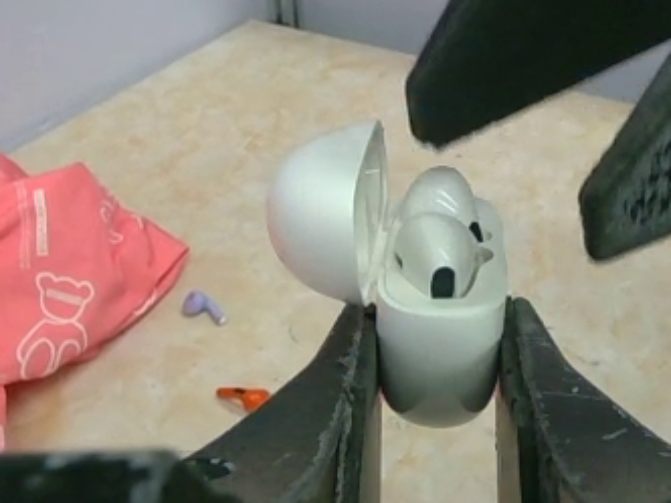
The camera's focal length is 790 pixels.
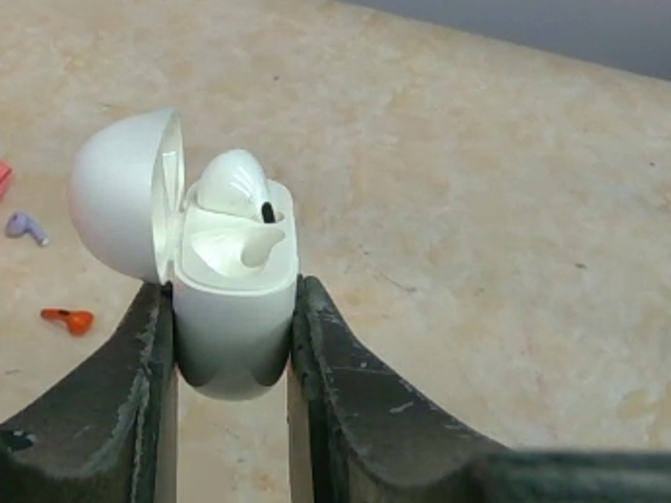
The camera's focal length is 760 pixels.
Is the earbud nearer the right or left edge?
Left.
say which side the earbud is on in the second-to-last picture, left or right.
Right.
